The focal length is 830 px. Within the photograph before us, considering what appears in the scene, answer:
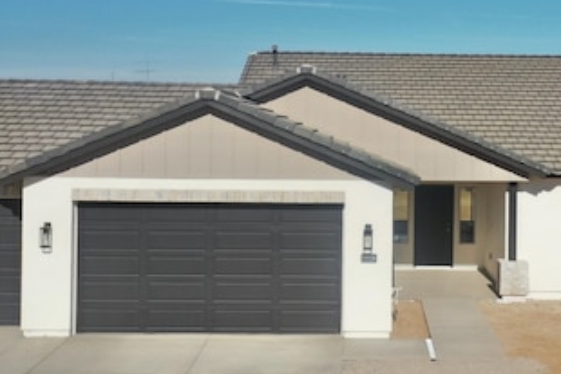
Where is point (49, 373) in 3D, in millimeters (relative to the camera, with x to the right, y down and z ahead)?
(-3355, 2725, 12990)

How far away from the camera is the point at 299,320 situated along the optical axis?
14676 millimetres

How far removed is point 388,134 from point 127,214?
5.78m

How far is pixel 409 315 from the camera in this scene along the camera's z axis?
1618 cm

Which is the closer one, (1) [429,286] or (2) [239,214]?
(2) [239,214]

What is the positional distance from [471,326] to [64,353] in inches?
278

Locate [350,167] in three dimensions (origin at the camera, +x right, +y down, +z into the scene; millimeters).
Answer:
(1216, -346, 14418)

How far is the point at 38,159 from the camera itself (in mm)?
14686

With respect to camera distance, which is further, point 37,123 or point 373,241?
point 37,123

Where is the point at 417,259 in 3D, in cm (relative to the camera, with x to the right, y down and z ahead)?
(344, 182, 2077)

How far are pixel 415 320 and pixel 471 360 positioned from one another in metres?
2.68

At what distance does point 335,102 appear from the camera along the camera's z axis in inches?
704

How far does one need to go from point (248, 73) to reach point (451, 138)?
6.95 m

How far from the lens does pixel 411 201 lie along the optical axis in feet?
67.8

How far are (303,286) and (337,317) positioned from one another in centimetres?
80

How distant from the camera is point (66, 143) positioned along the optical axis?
615 inches

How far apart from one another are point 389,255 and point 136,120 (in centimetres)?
493

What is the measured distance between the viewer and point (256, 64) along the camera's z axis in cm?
2277

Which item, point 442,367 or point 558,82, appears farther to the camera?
point 558,82

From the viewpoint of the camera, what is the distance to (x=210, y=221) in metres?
14.9

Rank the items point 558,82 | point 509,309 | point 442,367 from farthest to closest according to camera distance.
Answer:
point 558,82 > point 509,309 > point 442,367

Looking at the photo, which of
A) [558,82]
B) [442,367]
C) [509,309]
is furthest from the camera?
[558,82]

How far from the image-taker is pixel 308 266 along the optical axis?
48.0 feet
